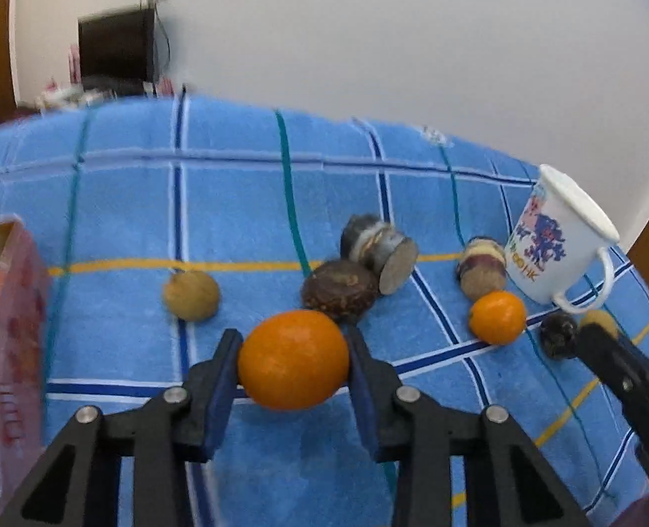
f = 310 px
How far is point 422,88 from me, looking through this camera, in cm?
92.2 centimetres.
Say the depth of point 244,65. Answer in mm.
1083 millimetres.
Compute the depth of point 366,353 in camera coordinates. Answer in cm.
10.2 centimetres.
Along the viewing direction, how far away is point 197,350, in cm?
13.2 centimetres.
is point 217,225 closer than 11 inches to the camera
Yes.
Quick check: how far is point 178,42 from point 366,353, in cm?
164.3 centimetres.
